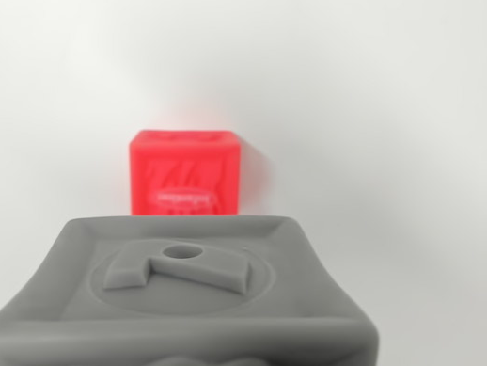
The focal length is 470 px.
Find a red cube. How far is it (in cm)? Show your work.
Position in the image: (184, 170)
Edge pixels: (131, 172), (239, 172)
Size in pixels = 239 - 131 = 108 px
Real size ≈ 5.3 cm
Depth = focal length × real size / size in pixels = 470 × 5.3 / 108 = 23.1 cm
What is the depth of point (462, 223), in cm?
29.5
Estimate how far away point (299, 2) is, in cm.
26.1
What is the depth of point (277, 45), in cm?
26.7
